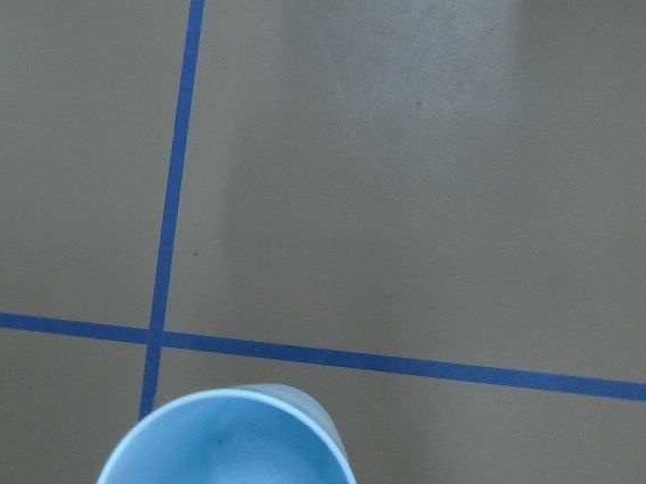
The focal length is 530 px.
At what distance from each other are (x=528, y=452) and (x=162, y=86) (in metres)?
0.328

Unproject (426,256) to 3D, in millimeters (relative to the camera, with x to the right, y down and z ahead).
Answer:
(64, 9, 330)

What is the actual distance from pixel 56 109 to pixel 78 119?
0.060 feet

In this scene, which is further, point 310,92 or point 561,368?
point 310,92

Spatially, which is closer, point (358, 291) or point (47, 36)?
point (358, 291)

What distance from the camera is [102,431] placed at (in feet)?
1.133

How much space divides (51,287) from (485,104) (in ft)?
1.017

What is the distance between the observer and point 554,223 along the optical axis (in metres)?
0.324

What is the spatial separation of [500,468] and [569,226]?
0.493 ft

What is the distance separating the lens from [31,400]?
35.2 centimetres

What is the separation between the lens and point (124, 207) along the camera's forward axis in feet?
1.158

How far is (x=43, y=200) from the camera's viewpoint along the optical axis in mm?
359

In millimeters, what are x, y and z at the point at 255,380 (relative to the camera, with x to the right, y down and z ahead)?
(-43, 88, 337)

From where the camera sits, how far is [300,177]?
0.342 metres

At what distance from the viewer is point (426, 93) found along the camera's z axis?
0.336 m

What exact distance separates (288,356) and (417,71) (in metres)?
0.199

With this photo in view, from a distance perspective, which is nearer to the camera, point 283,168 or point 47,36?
point 283,168

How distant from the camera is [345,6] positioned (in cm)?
34.5

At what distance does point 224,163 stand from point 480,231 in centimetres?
16.9

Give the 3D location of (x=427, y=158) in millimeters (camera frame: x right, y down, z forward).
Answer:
(66, -52, 334)

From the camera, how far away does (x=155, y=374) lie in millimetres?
344
